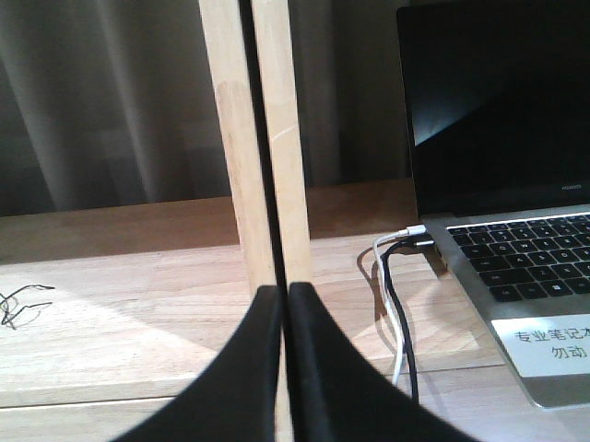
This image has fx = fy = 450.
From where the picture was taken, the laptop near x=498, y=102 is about 0.46 m away.
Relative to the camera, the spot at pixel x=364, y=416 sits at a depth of 0.06 m.
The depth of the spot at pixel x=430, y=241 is 0.43 m.
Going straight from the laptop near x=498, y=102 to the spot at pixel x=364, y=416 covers 0.47 m.
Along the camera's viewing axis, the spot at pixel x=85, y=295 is 0.43 m out.
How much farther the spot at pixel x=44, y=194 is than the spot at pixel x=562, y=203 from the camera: 0.21 m.
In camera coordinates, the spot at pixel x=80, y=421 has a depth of 0.34 m.
